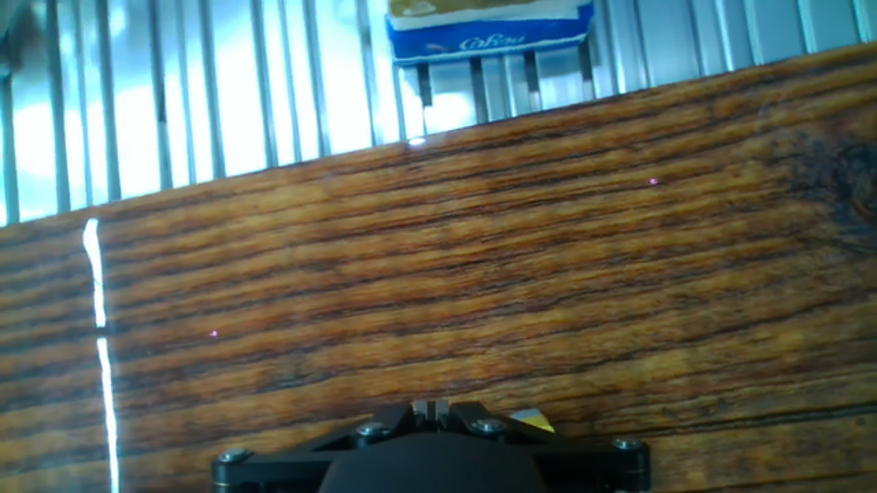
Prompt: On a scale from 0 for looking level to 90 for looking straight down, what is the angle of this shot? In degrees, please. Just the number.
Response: 84

